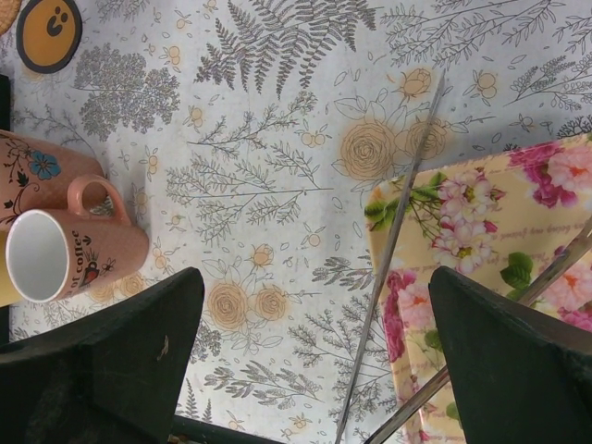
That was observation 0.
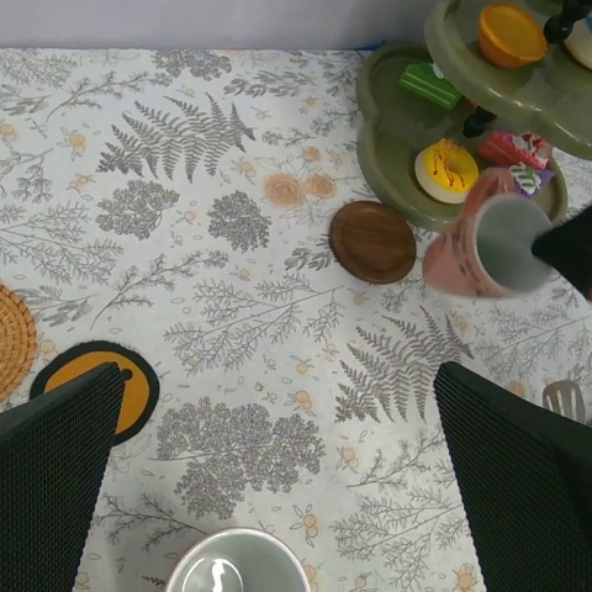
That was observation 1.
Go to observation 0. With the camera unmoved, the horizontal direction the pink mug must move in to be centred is right.
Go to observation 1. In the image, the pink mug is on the right.
